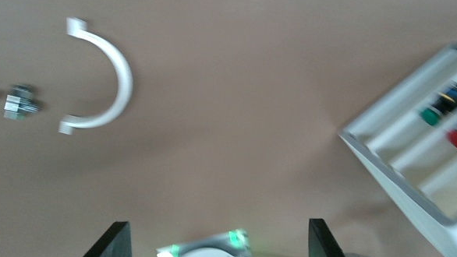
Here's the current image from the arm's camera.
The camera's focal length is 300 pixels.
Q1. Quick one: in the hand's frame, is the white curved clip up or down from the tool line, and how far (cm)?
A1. Up 17.1 centimetres.

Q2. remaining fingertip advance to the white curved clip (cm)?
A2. Approx. 31.7 centimetres.

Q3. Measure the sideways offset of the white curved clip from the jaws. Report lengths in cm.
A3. Left 24.5 centimetres.

